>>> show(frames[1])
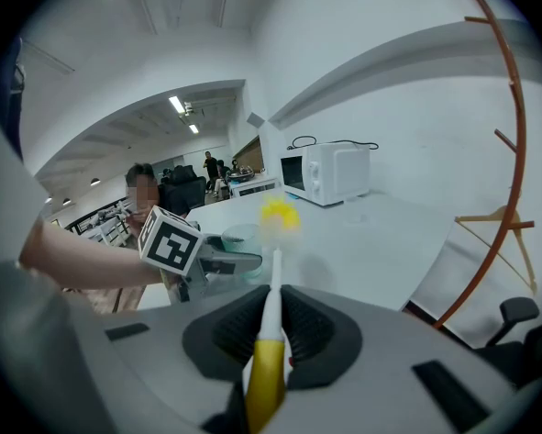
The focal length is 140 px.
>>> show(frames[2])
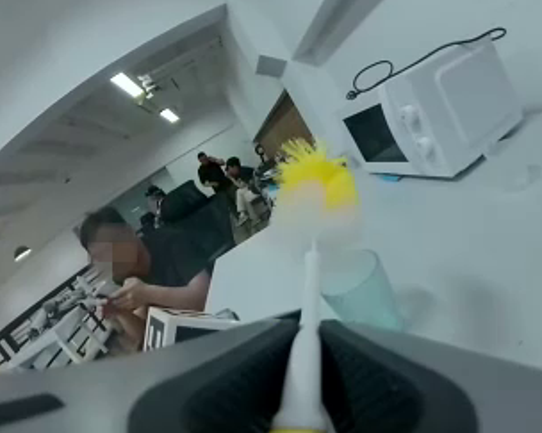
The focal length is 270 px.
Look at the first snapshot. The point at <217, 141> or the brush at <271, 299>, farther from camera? point at <217, 141>
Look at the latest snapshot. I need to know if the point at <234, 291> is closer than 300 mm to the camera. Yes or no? No
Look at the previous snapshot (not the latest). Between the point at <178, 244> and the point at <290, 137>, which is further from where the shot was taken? point at <290, 137>
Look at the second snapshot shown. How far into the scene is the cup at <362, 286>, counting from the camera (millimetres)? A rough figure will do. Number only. 262
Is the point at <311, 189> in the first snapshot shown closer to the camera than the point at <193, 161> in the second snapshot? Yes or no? Yes
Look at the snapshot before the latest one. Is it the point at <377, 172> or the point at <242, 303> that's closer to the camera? point at <242, 303>
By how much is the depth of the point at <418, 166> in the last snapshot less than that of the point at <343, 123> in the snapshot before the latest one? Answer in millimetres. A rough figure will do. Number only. 242
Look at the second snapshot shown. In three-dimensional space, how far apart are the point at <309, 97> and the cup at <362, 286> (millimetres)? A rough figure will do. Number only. 1825
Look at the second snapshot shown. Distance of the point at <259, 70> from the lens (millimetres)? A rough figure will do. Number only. 1996
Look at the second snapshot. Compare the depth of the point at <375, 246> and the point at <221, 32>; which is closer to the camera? point at <375, 246>
